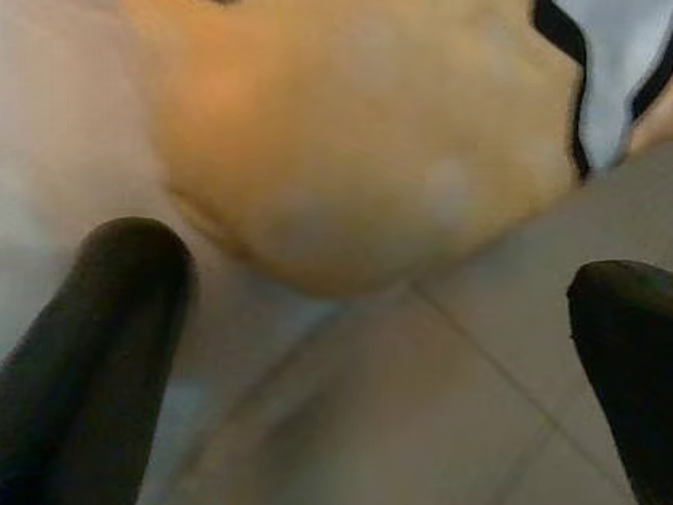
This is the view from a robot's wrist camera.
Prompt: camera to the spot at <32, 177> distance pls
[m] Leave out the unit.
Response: 0.093

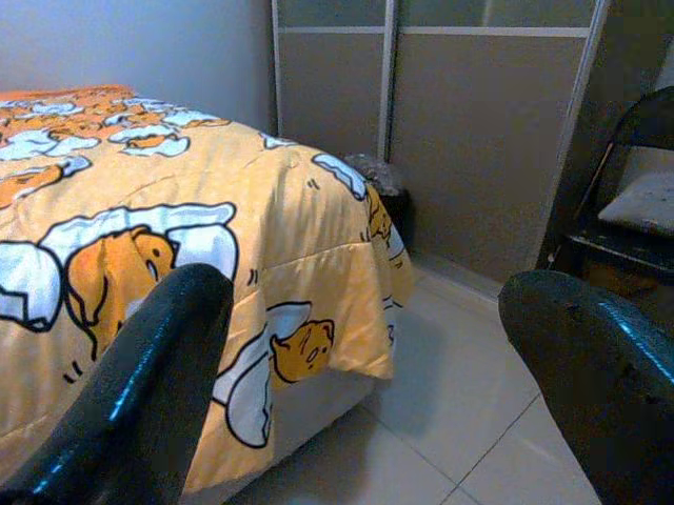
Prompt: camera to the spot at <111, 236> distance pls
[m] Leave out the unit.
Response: 0.524

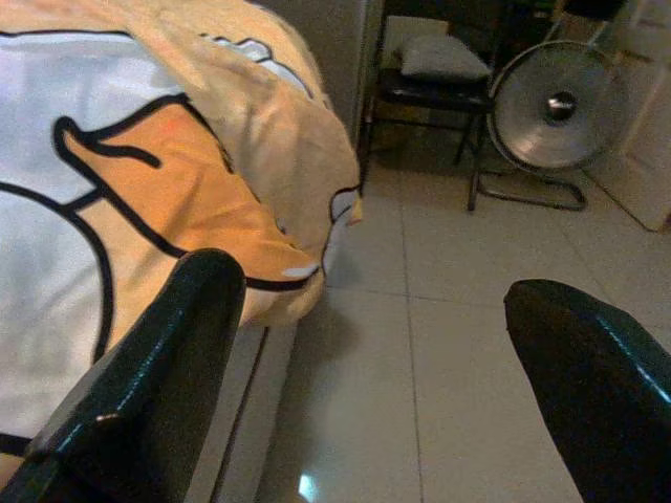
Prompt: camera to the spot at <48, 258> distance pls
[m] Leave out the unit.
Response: 0.180

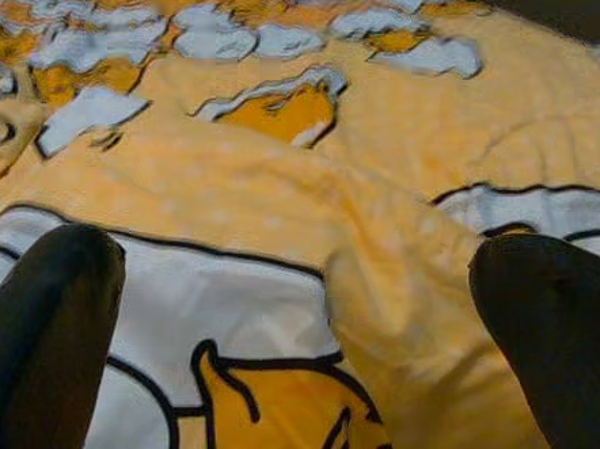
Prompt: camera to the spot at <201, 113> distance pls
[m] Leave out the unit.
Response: 0.501

